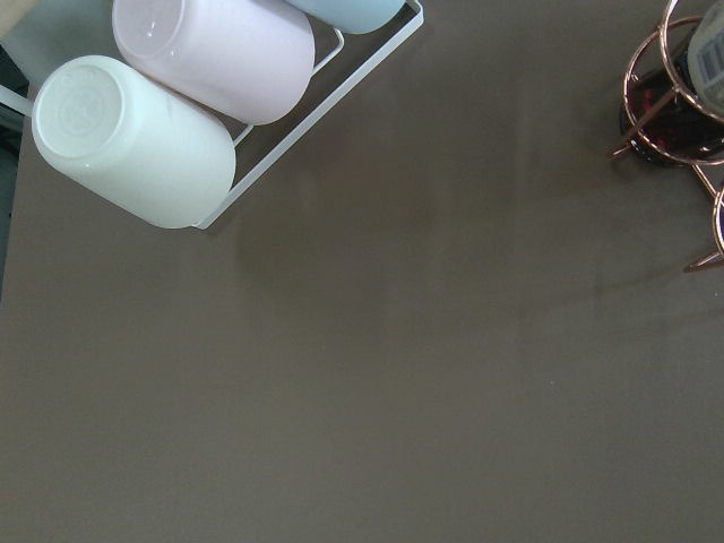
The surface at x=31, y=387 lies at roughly 0.411 m from the camera.
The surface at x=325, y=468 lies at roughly 0.370 m from the camera.
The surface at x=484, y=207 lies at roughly 0.365 m from the camera.
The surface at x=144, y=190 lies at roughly 0.261 m from the camera.
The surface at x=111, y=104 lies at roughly 0.234 m from the camera.
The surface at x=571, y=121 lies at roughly 0.360 m from the camera.
